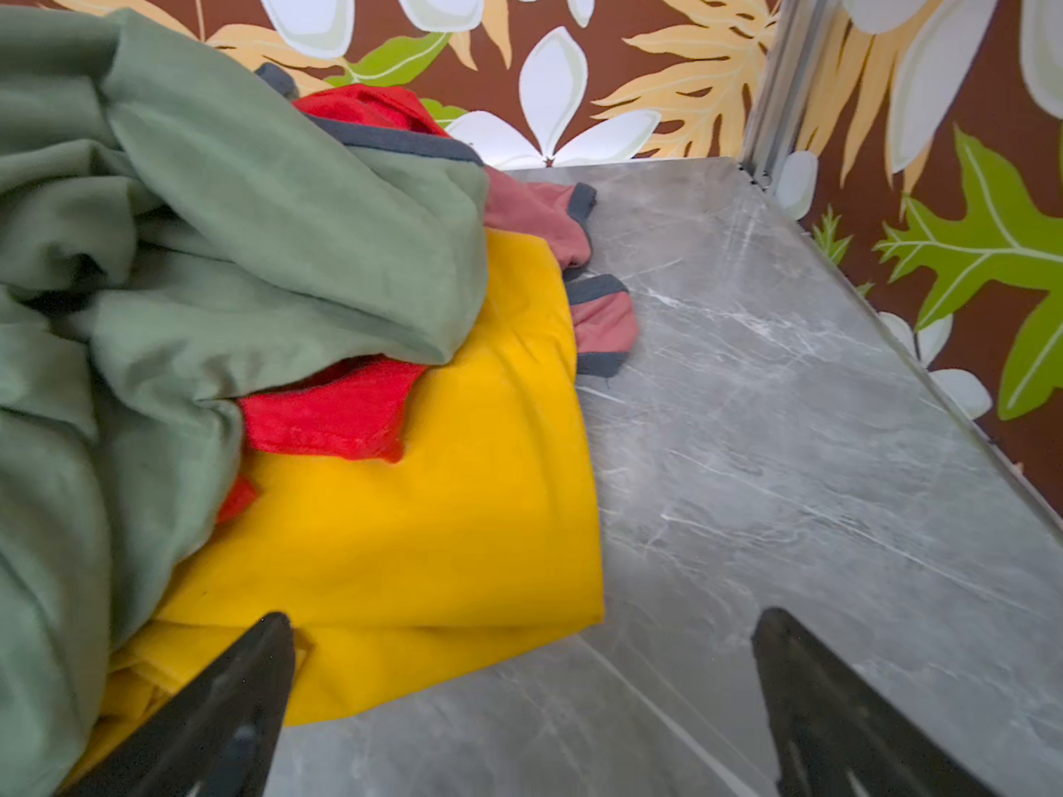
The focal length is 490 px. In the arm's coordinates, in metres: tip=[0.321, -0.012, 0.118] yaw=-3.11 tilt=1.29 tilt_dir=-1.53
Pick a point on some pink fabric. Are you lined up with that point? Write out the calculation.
Pink fabric: pixel (606, 319)
Where the gripper would land if lowered straight down: (528, 765)
Gap right in the picture ≈ 0.050 m
Gap up in the picture ≈ 0.193 m
Picture right, in the arm's axes = (cos(yaw), sin(yaw)) = (cos(-3.11), sin(-3.11)) = (-1.000, -0.032)
Picture up, in the arm's axes = (-sin(yaw), cos(yaw)) = (0.032, -1.000)
Move = gap right × picture right + gap up × picture up = 0.050 × (-1.000, -0.032) + 0.193 × (0.032, -1.000) = (-0.044, -0.195) m
New position = tip + move = (0.321, -0.012) + (-0.044, -0.195) = (0.277, -0.207) m
Length of the move = √((-0.044)² + (-0.195)²) = 0.200 m
Lined up (within 0.02 m)? 0.200 ≥ 0.02, so no
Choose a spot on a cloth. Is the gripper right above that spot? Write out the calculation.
Cloth: pixel (427, 565)
Where the gripper would land if lowered straight down: (528, 765)
Gap right in the picture ≈ -0.038 m
Gap up in the picture ≈ 0.055 m
Picture right, in the arm's axes = (cos(yaw), sin(yaw)) = (cos(-3.11), sin(-3.11)) = (-1.000, -0.032)
Picture up, in the arm's axes = (-sin(yaw), cos(yaw)) = (0.032, -1.000)
Move = gap right × picture right + gap up × picture up = -0.038 × (-1.000, -0.032) + 0.055 × (0.032, -1.000) = (0.040, -0.054) m
New position = tip + move = (0.321, -0.012) + (0.040, -0.054) = (0.361, -0.066) m
Length of the move = √(0.040² + (-0.054)²) = 0.067 m
Lined up (within 0.02 m)? 0.067 ≥ 0.02, so no
